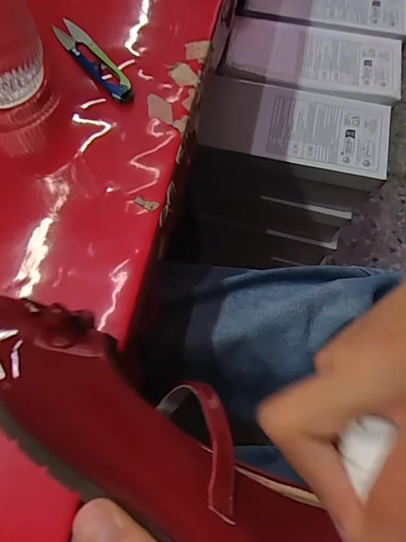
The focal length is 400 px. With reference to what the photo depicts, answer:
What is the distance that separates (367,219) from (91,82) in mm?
889

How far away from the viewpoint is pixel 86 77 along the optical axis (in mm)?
305

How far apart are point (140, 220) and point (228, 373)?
0.542ft

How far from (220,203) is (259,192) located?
8.6cm

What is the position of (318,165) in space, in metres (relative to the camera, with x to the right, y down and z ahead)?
(0.149, -0.136, 0.513)

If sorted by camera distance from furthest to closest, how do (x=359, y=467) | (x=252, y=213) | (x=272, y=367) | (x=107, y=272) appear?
(x=252, y=213)
(x=272, y=367)
(x=107, y=272)
(x=359, y=467)

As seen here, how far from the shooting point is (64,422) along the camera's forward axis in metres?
0.16

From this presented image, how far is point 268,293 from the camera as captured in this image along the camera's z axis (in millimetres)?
371

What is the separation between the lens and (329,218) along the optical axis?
23.99 inches

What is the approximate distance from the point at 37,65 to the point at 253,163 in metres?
0.30

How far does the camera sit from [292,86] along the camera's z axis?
54.2cm

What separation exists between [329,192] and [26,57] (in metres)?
0.41

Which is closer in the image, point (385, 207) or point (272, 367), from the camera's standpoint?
point (272, 367)

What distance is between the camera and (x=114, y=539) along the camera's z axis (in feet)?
0.47

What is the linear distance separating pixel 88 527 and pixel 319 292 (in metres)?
0.27

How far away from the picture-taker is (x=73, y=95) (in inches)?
12.24

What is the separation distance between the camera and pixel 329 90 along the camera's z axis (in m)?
0.55

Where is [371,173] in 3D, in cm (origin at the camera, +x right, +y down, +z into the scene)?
(21.6, -12.5, 50.7)

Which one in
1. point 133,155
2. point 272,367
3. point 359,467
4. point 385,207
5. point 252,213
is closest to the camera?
point 359,467

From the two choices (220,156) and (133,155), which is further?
(220,156)

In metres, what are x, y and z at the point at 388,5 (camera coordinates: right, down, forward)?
(0.269, -0.384, 0.574)

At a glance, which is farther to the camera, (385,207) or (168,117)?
(385,207)

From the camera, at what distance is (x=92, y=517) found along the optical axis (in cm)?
14.8
